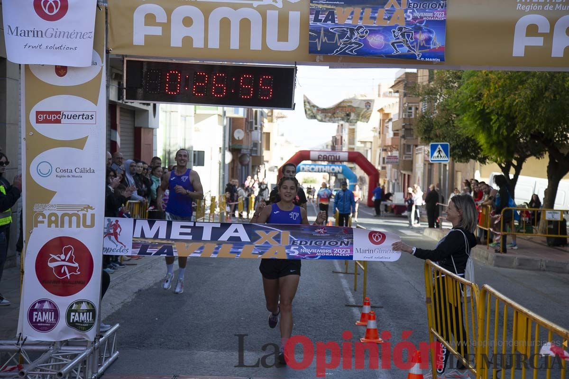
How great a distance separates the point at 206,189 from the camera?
38.3 meters

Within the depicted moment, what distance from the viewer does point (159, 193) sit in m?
10.3

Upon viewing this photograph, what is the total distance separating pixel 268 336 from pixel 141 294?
3.10m

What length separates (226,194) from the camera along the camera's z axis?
2792cm

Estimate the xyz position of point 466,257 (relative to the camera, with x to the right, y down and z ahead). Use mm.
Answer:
(1723, 643, 6219)

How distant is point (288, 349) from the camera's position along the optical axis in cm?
660

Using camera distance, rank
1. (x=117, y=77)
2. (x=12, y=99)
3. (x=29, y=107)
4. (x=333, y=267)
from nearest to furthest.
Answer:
(x=29, y=107) < (x=12, y=99) < (x=333, y=267) < (x=117, y=77)

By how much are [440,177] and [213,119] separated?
65.7ft

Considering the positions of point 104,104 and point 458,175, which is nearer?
point 104,104

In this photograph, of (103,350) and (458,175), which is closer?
(103,350)

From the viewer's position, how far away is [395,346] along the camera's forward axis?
7359mm

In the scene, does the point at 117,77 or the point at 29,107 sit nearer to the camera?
the point at 29,107

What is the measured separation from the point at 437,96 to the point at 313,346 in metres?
29.3

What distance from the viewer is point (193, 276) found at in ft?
39.3

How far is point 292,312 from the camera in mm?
9008

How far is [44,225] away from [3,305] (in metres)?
2.86

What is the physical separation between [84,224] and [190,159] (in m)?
26.3

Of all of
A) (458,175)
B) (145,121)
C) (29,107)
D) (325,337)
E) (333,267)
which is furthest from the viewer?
(458,175)

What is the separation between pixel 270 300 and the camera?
23.0ft

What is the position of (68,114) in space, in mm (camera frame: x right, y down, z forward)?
(-1919, -665, 5859)

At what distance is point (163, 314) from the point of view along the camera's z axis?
28.3 feet

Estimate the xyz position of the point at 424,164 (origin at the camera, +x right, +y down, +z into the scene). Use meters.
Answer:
(12.37, -2.25, 58.28)

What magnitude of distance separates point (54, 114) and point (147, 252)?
5.05 ft
